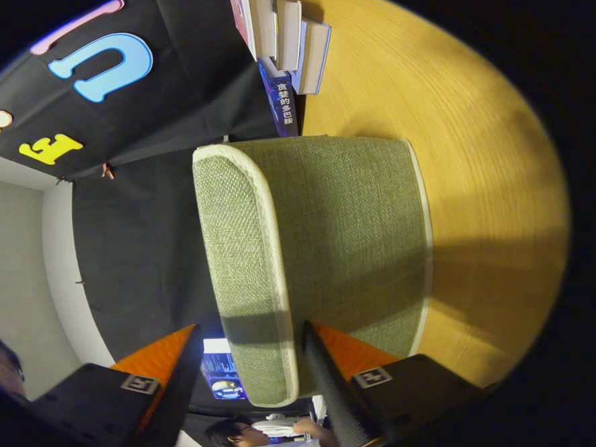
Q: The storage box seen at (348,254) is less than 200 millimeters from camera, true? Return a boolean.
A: true
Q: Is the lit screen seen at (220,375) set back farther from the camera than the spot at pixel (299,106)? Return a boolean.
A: true
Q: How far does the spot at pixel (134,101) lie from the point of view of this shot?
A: about 556 millimeters
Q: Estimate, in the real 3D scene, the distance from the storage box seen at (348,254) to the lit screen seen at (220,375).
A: about 1115 millimeters
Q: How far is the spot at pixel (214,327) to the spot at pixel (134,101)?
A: about 1261 millimeters
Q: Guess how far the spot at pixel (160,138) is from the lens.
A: about 879 millimeters
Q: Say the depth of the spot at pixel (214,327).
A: about 946 millimeters
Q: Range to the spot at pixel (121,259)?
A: about 964 millimeters
